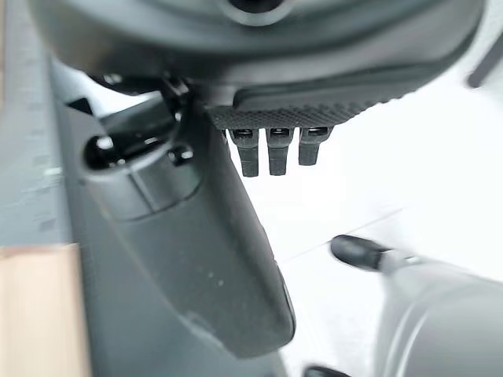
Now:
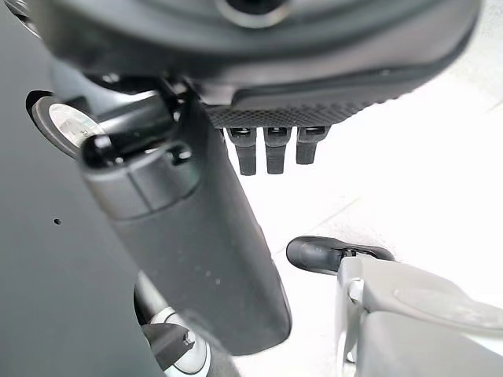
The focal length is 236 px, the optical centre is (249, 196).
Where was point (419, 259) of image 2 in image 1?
[458, 266]
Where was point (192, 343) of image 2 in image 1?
hidden
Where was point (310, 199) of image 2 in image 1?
[365, 200]
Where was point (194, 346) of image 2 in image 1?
hidden
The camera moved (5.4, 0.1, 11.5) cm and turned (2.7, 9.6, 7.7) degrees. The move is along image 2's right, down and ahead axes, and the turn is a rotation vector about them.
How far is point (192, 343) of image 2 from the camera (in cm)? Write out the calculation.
Same point in image 1: hidden, so can't triangulate
Estimated depth ≈ 47.1 cm
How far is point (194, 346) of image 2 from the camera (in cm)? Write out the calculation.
Same point in image 1: hidden, so can't triangulate
Estimated depth ≈ 46.9 cm
